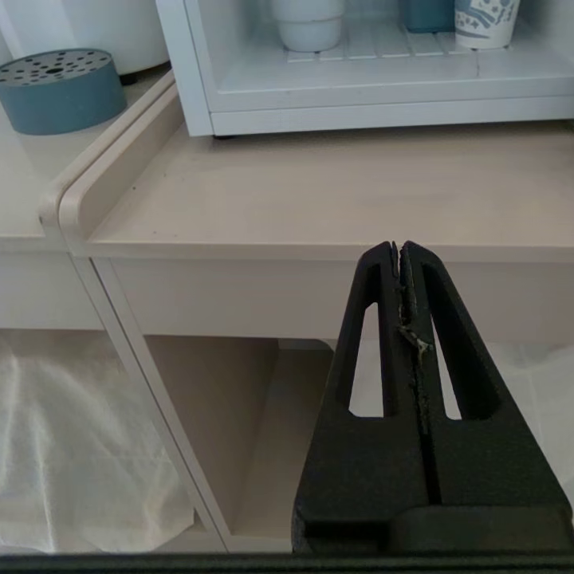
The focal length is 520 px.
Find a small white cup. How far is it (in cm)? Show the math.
Pixel: (482, 29)
Edges: (455, 24), (514, 24)
Span in the image = 514 − 455 = 59 px
Actual span ≈ 5.3 cm
Depth = focal length × actual span ÷ span in the image = 520 × 5.3 ÷ 59 = 46.7 cm
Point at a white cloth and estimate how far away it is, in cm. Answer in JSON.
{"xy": [4, 451], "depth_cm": 69.6}
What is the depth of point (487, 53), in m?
0.469
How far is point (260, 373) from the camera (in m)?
0.805
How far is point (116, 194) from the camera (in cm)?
40.2
